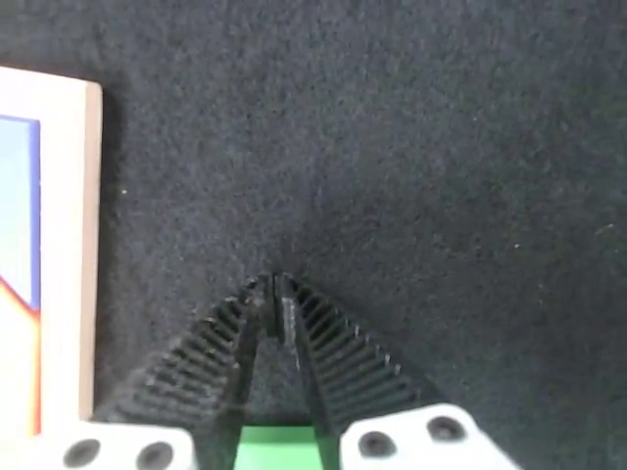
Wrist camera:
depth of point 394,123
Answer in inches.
4.4
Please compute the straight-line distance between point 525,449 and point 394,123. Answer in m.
0.103
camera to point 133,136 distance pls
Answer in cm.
11.3
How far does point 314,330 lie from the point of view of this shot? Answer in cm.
10.4
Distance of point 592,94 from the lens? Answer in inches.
4.3
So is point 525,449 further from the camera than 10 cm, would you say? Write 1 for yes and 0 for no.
1
